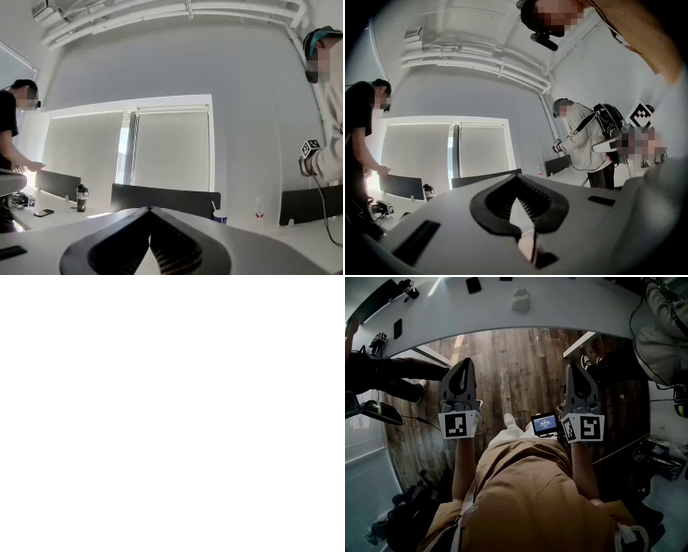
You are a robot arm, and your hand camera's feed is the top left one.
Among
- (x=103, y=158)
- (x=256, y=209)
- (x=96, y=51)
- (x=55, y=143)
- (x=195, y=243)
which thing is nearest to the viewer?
(x=195, y=243)

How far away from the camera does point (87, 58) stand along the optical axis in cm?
155.8

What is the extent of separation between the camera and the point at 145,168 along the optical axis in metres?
1.255

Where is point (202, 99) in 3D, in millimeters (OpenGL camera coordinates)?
(285, 338, -1249)

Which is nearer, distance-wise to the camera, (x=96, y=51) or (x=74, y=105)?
(x=74, y=105)

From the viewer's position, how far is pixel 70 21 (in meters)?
1.294

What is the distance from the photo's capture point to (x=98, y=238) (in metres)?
0.058

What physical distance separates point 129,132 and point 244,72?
126.5 centimetres

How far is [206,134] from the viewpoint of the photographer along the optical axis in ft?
4.171

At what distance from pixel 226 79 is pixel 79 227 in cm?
138.7

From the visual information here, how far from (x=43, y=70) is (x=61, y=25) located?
2.326 ft

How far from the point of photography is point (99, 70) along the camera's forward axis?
144.3cm

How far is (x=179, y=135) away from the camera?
1297 mm

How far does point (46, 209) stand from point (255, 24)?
277.9cm

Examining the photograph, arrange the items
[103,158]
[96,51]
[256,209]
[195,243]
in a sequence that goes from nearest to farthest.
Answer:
[195,243]
[256,209]
[103,158]
[96,51]

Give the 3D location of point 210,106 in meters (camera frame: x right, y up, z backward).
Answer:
(0.356, 0.283, -1.269)

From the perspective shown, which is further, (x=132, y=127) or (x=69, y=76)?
(x=69, y=76)

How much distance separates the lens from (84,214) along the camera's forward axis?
82.7 cm

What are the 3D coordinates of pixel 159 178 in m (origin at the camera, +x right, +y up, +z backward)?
(-0.107, -0.368, -1.217)

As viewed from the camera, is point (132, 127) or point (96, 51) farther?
point (96, 51)

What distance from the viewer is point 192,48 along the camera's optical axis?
1342 millimetres

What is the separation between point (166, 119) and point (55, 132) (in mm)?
1478

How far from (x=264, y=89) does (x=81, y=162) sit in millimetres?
1944
